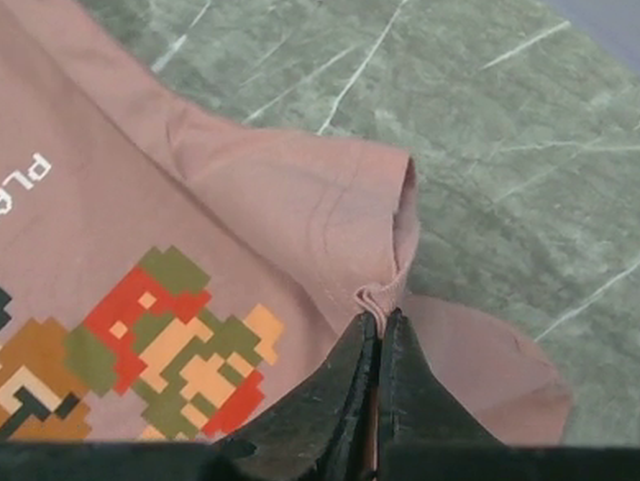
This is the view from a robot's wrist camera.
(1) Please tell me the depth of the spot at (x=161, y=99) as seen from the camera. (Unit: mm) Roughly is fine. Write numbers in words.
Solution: Three hundred forty-four millimetres
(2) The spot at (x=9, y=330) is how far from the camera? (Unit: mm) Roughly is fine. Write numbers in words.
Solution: Three hundred fifty-three millimetres
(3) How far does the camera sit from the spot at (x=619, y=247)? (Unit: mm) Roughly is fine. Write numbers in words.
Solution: Three hundred fifty-eight millimetres
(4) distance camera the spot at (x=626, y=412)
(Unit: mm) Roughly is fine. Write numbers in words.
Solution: Three hundred thirty-eight millimetres
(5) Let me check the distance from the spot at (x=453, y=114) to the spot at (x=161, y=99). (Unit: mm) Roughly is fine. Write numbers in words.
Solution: One hundred sixty-two millimetres
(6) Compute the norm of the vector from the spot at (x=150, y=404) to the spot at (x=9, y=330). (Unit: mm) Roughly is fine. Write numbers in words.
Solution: Eighty-two millimetres
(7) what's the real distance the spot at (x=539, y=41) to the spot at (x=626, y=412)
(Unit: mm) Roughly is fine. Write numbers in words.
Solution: Two hundred twenty-seven millimetres
